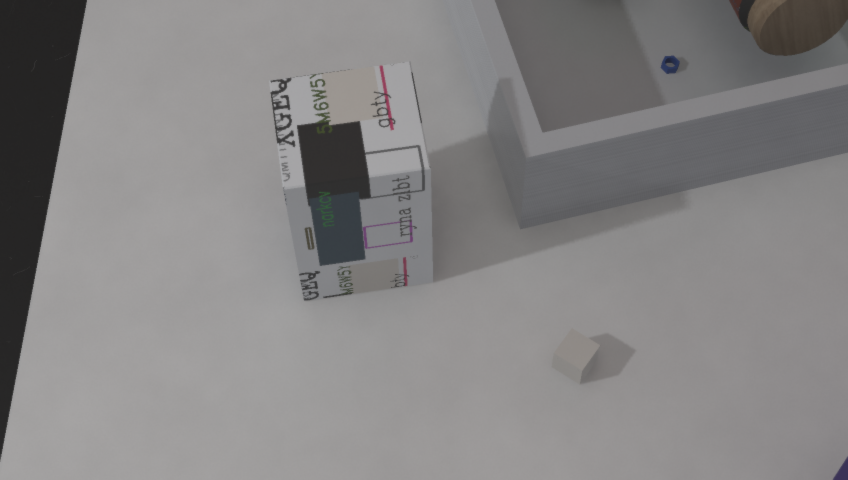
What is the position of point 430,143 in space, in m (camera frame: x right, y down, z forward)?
(0.004, -0.057, 0.861)

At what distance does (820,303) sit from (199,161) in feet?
1.188

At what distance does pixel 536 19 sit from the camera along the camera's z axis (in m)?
0.901

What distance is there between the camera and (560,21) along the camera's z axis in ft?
2.953

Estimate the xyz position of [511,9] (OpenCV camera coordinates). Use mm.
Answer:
(54, -142, 905)

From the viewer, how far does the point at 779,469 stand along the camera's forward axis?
0.758 metres

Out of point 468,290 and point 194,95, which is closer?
point 468,290

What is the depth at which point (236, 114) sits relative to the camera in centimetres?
87.3

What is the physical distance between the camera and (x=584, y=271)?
2.682 ft

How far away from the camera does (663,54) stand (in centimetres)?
88.7

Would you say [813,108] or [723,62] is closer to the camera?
[813,108]

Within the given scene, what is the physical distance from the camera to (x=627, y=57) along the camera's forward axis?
34.88 inches

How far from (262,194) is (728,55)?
293 millimetres

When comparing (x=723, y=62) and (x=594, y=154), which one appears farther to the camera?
(x=723, y=62)

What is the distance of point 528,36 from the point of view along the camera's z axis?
0.895m

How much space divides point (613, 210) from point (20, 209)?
96.4cm

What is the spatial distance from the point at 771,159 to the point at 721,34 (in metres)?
0.099
